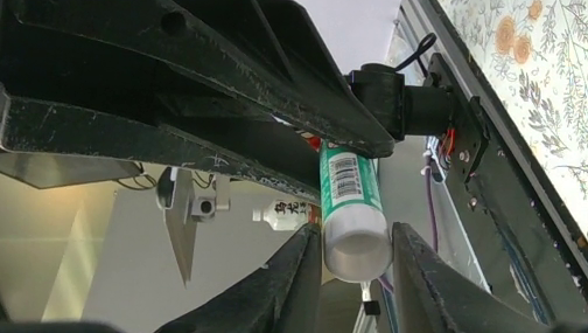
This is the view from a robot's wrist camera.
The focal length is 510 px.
The real-world distance between the point at column 331, row 19 and the point at column 544, row 0 is approximately 18.5 inches.
The point at column 29, row 14 has a depth from the camera of 6.0 inches.
Measured point to point, the point at column 151, row 219 and the point at column 104, row 193 are 21.4 inches apart.
Looking at the point at column 331, row 19 and the point at column 151, row 219, the camera sits closer to the point at column 331, row 19.
The estimated distance from the point at column 154, row 37 to the point at column 29, row 14 is 1.3 inches.
The distance between the lens and the point at column 544, row 0 is 17.3 inches.
Comparing the point at column 154, row 37 and the point at column 19, row 269, the smaller distance from the camera belongs to the point at column 154, row 37.
